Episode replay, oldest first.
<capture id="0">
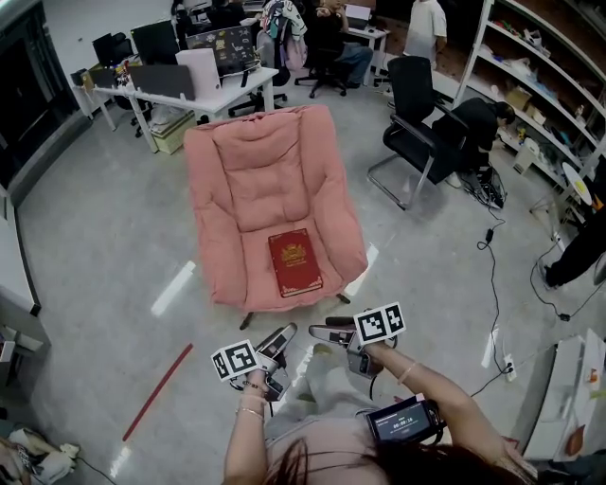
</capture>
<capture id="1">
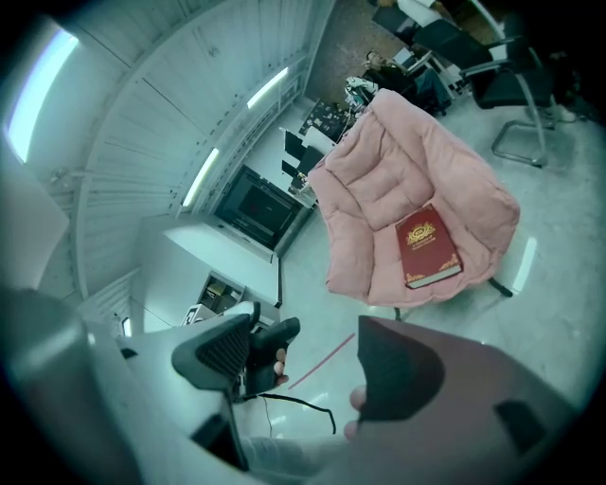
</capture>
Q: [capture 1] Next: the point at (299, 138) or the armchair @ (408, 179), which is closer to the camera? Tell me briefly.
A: Pretty sure it's the armchair @ (408, 179).
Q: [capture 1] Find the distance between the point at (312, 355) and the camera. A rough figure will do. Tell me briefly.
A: I'd say 1059 millimeters.
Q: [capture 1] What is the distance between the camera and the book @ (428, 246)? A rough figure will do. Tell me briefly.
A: About 337 millimeters.
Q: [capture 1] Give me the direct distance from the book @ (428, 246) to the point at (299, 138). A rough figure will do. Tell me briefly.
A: approx 1344 millimeters
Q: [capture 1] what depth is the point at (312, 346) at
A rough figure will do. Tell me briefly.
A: Close to 1129 millimeters.
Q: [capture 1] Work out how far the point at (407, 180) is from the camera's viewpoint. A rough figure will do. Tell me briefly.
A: Close to 480 millimeters.
